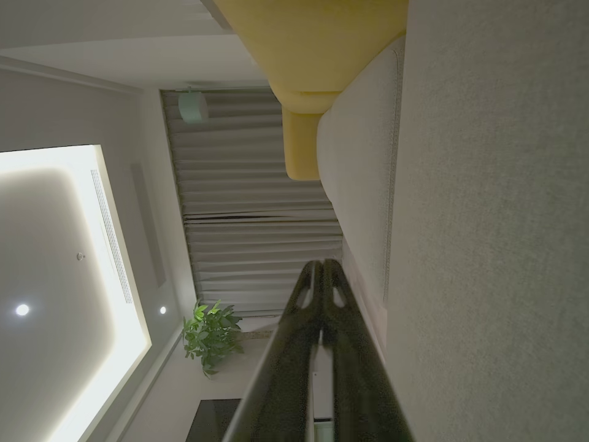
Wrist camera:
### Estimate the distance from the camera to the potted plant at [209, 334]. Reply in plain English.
The potted plant at [209, 334] sits 3.36 meters from the camera.

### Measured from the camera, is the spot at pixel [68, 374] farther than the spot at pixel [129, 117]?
No

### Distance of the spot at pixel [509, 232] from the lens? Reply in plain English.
The spot at pixel [509, 232] sits 0.16 meters from the camera.

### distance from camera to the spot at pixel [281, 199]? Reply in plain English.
The distance from the camera to the spot at pixel [281, 199] is 3.90 meters.

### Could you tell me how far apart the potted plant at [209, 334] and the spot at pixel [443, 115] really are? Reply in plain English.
A string stretched from the potted plant at [209, 334] to the spot at pixel [443, 115] would measure 3.56 meters.

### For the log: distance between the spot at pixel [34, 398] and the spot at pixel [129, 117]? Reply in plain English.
The vector from the spot at pixel [34, 398] to the spot at pixel [129, 117] has a length of 2.73 meters.

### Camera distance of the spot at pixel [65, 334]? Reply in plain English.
The estimated depth of the spot at pixel [65, 334] from the camera is 2.35 meters.

